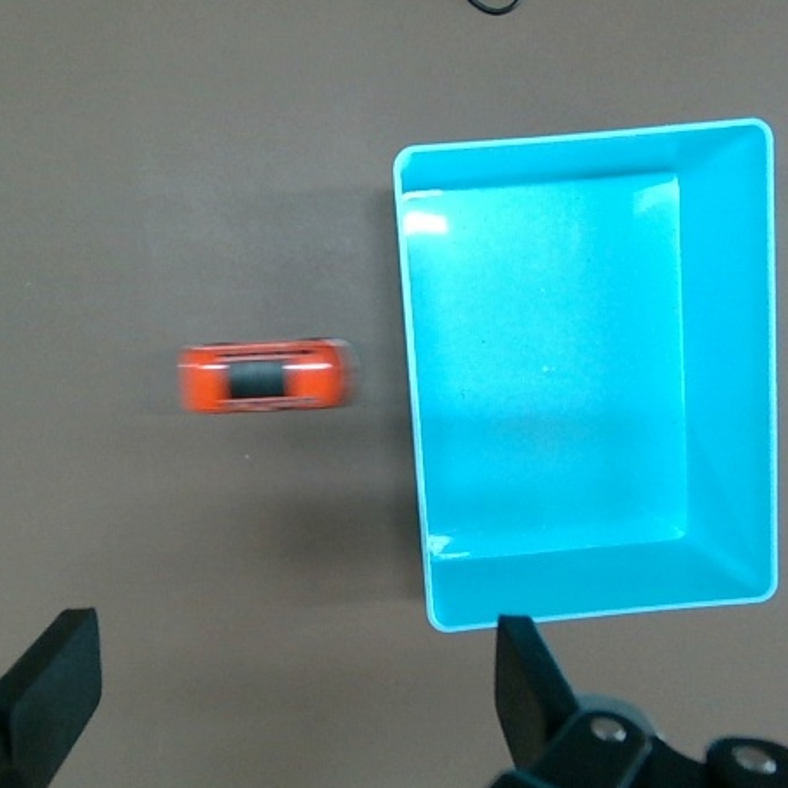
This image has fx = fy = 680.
**Up or down in the image to point at the blue box at (591, 273)?
A. up
B. down**
A. up

**how much do we shift the wrist sideways to center the fingers on the blue box at (591, 273)
A. 21cm to the left
B. 21cm to the right**
B. 21cm to the right

**Checking: how far is the blue box at (591, 273) from my camera right now?
A. 27cm
B. 53cm**
B. 53cm

